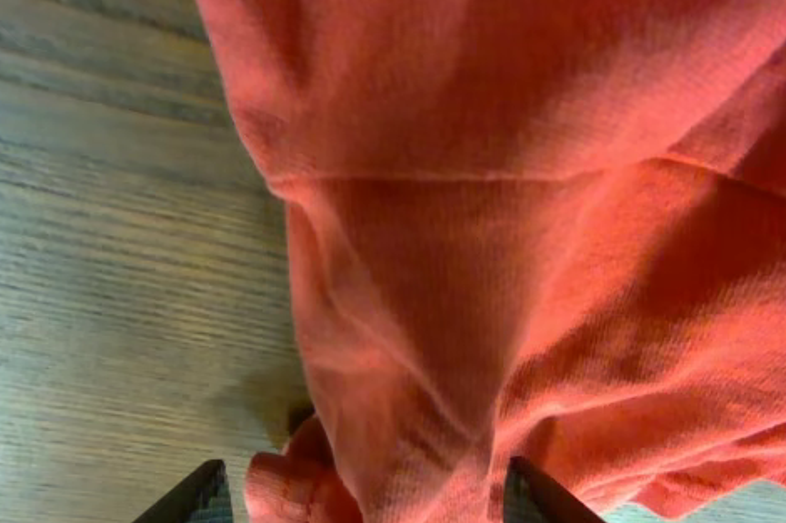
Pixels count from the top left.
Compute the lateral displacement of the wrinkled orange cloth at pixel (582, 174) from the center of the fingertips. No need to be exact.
About 3 centimetres to the right.
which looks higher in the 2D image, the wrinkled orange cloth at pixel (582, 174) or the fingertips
In the 2D image, the wrinkled orange cloth at pixel (582, 174) appears higher than the fingertips.
